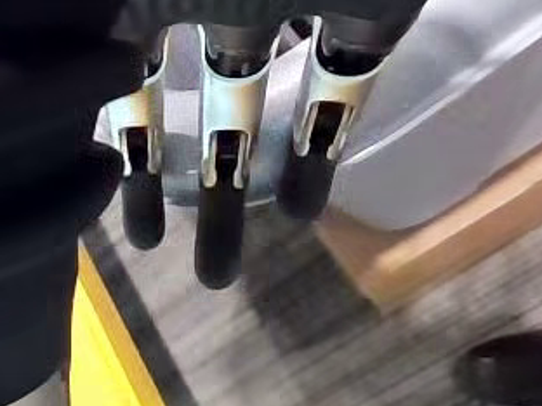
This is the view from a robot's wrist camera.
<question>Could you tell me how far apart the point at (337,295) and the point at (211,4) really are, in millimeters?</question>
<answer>570 millimeters</answer>
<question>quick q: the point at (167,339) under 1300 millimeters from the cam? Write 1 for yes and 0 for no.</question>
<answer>1</answer>
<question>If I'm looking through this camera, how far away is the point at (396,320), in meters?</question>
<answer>0.603 meters</answer>
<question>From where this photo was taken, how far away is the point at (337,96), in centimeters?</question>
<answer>12.7 centimeters</answer>
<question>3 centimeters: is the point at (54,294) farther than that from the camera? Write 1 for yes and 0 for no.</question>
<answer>1</answer>
